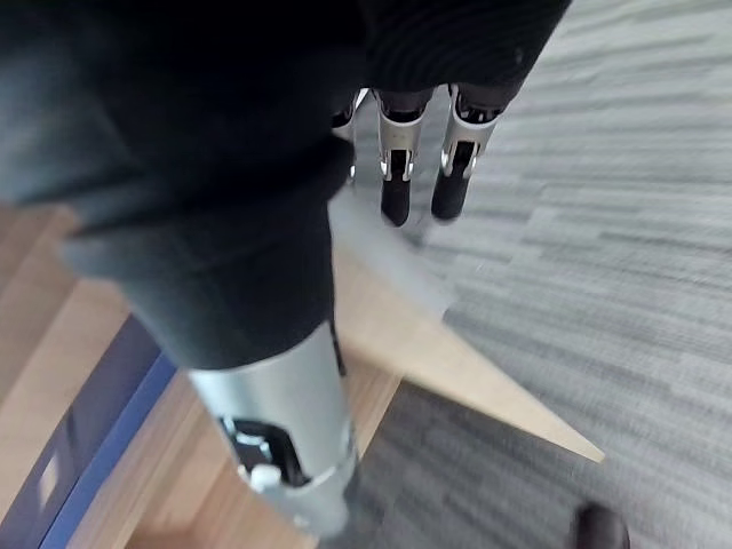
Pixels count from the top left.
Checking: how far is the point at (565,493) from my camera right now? around 57.2 centimetres
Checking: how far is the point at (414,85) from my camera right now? around 6.2 centimetres
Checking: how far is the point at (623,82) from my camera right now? around 90.9 centimetres
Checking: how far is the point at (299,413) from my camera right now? around 7.0 centimetres
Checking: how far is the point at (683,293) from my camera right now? around 60.7 centimetres
